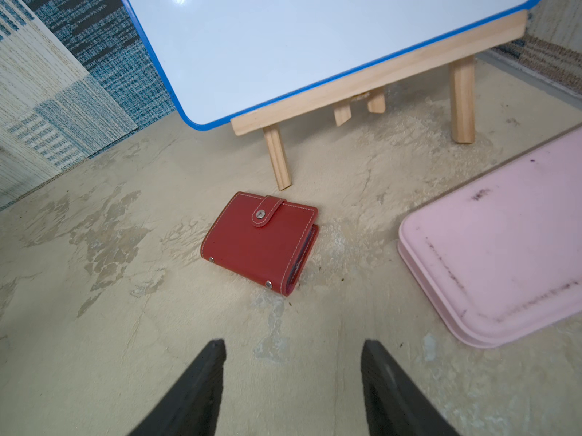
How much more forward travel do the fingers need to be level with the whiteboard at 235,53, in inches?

7.1 in.

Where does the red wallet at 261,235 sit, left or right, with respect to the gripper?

left

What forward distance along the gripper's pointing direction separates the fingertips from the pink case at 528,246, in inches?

About 2.5 in along the axis.

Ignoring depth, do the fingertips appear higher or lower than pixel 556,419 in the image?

In the image, the fingertips appear higher than pixel 556,419.

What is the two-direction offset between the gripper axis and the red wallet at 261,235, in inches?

It's 1.2 in to the left and 1.3 in down in the gripper's frame.

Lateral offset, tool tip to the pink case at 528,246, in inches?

Close to 5.6 in to the right.

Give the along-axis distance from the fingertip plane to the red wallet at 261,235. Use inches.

Around 5.5 in to go.

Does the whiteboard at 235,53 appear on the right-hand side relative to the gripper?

No

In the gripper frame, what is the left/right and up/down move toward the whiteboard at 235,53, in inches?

Aligning the claw with the whiteboard at 235,53 in the gripper's frame takes 2.0 in to the left and 4.3 in up.

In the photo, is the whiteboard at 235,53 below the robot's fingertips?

No.

